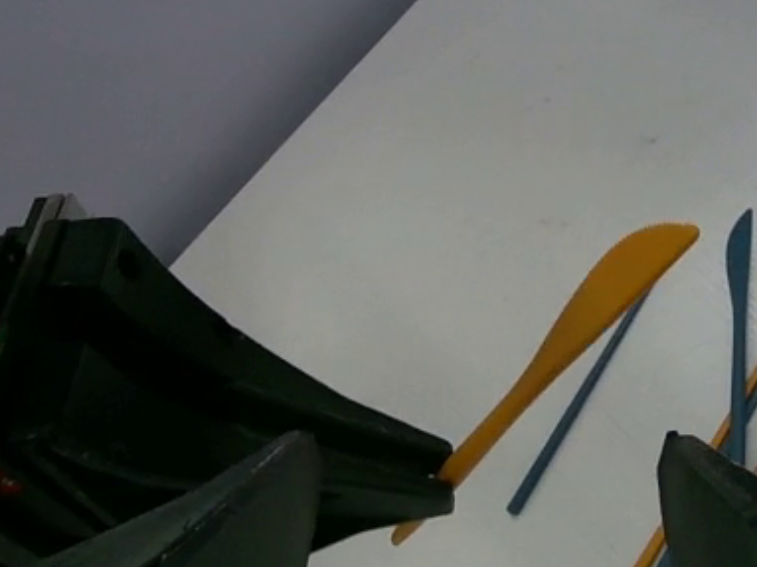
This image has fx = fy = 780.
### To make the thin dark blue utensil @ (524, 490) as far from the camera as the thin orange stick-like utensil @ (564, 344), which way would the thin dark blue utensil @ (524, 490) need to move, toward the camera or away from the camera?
toward the camera

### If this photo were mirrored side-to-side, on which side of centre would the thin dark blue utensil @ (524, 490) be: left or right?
left

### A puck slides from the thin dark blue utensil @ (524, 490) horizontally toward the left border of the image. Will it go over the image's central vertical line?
yes

